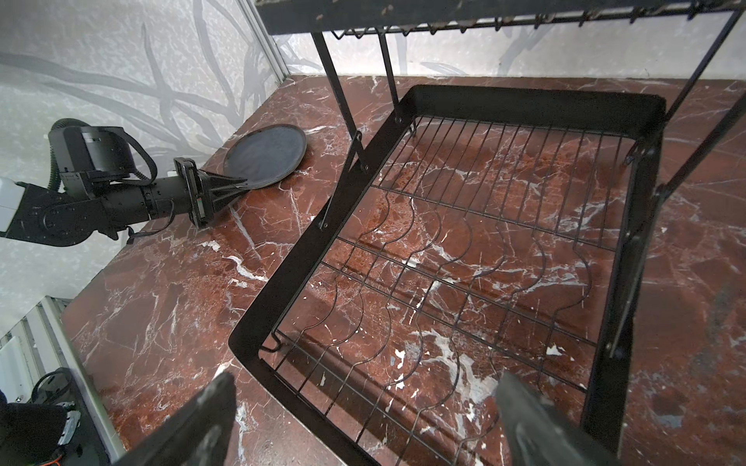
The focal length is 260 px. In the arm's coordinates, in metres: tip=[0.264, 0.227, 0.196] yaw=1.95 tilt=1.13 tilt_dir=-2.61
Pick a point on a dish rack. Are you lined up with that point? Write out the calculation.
Dish rack: at (290, 261)
Spot straight below the gripper: (427, 420)
Gap right in the image ≈ -0.126 m
Gap up in the image ≈ 0.136 m
Image right, in the arm's axes = (cos(yaw), sin(yaw)) = (cos(1.95), sin(1.95)) = (-0.370, 0.929)
Image up, in the arm's axes = (-sin(yaw), cos(yaw)) = (-0.929, -0.370)
Move = gap right × image right + gap up × image up = -0.126 × (-0.370, 0.929) + 0.136 × (-0.929, -0.370) = (-0.080, -0.167) m
New position = tip + move = (0.264, 0.227) + (-0.080, -0.167) = (0.184, 0.060) m
Distance to move = √((-0.080)² + (-0.167)²) = 0.185 m
Lined up (within 0.02 m)? 0.185 ≥ 0.02, so no
